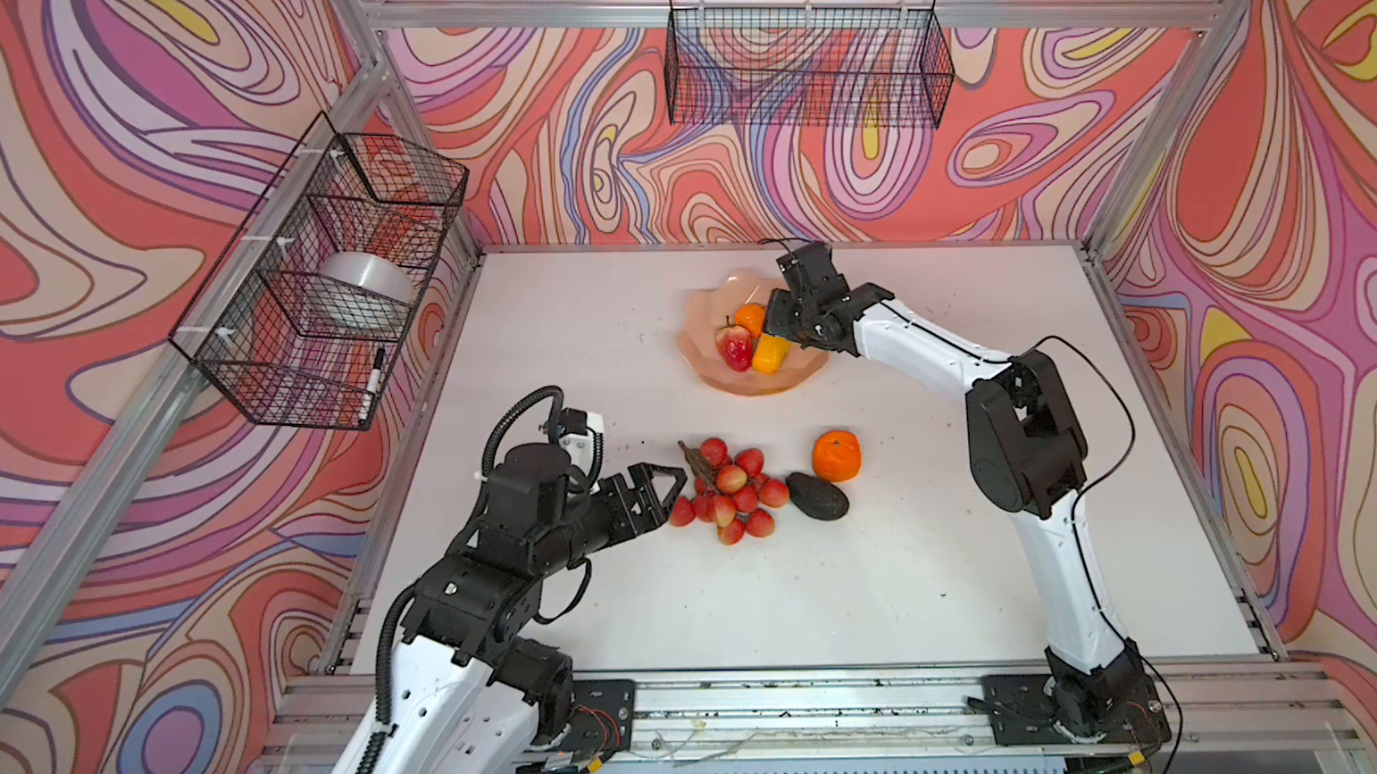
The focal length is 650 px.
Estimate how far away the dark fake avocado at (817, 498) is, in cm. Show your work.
True size ≈ 8.7 cm
Edge pixels: (786, 485), (848, 511)
Apparent size = sqrt((848 - 786)^2 + (511 - 485)^2) = 67 px
Distance from the camera = focal length * true size / apparent size = 650 * 8.7 / 67 = 84.4 cm
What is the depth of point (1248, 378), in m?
0.89
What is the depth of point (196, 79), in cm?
66.1
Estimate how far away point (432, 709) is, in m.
0.46
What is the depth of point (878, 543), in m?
0.89
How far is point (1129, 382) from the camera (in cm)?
105.3
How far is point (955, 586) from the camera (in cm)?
85.3
